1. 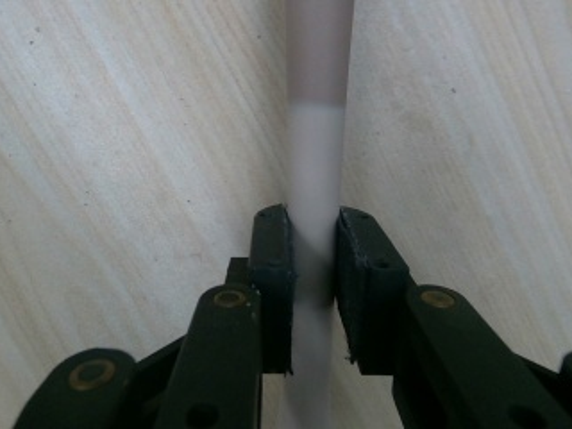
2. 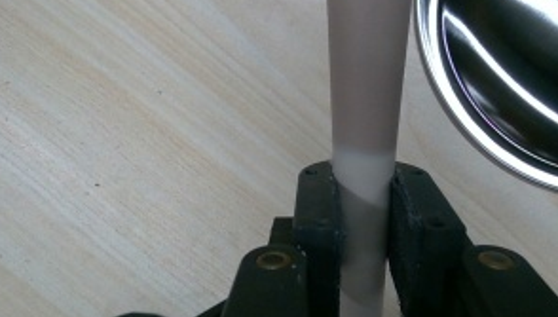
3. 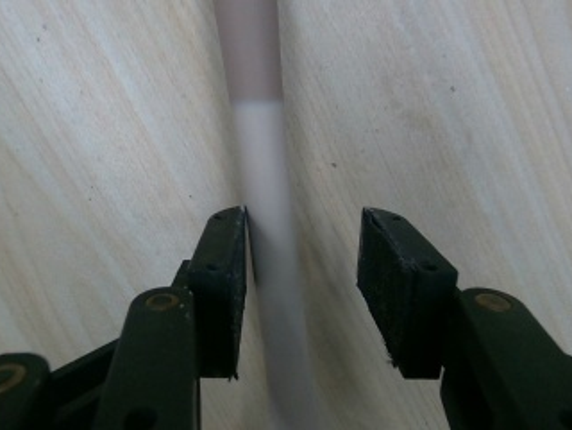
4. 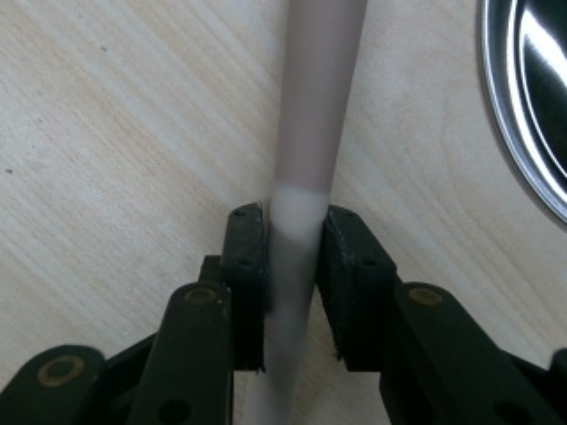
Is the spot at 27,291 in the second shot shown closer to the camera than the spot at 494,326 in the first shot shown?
no
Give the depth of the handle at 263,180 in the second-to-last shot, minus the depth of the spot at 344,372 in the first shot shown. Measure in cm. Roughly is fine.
-3 cm
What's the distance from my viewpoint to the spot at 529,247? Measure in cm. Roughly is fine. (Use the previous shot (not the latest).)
13 cm
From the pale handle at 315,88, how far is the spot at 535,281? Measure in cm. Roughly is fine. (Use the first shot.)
10 cm
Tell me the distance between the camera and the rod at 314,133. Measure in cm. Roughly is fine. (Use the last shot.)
8 cm
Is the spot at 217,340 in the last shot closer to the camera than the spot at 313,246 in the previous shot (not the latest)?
yes
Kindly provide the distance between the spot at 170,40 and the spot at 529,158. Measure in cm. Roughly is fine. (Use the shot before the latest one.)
12 cm
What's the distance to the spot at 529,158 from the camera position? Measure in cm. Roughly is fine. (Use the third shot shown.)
12 cm
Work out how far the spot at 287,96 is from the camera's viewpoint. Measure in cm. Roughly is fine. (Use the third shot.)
12 cm
